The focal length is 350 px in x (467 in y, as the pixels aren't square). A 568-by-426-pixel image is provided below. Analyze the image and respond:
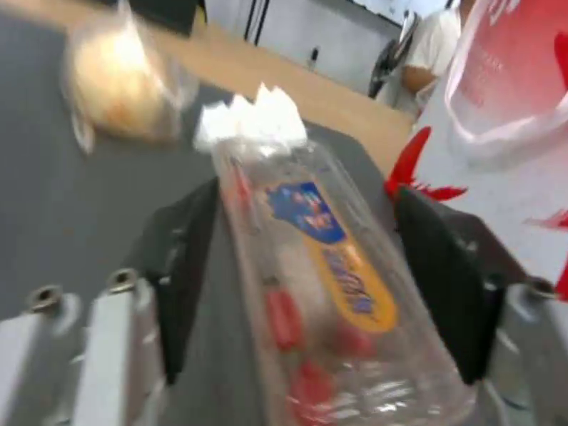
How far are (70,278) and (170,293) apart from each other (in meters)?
0.129

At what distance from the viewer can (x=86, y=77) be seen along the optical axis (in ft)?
0.803

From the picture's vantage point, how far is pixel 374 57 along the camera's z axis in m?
3.398

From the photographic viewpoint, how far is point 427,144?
0.377 meters

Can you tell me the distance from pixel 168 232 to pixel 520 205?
0.272m

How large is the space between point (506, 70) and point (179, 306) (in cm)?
28.4

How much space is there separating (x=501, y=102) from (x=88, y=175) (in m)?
0.305

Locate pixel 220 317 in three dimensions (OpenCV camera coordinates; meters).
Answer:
(-0.037, 0.046, 0.201)

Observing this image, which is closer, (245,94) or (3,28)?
(3,28)

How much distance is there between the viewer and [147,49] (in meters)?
0.268

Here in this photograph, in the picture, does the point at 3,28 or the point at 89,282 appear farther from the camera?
the point at 3,28

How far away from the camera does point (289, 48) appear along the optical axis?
3.110 metres

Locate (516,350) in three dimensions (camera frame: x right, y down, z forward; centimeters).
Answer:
(5.2, 2.3, 7.8)

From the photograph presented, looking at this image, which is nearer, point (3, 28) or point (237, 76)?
point (3, 28)

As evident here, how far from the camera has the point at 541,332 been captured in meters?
0.072

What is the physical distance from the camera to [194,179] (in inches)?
11.02

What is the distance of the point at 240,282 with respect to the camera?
22.6 centimetres
